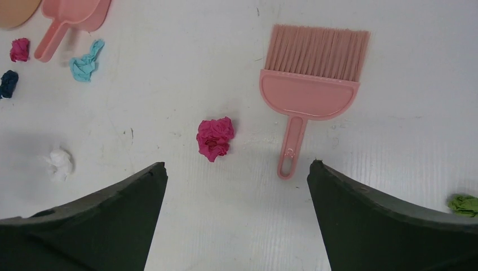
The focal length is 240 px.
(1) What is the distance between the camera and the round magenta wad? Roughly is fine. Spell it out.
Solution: Thirty-two centimetres
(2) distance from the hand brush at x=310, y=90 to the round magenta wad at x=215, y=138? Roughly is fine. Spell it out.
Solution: Thirteen centimetres
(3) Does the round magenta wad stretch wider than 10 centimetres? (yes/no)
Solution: No
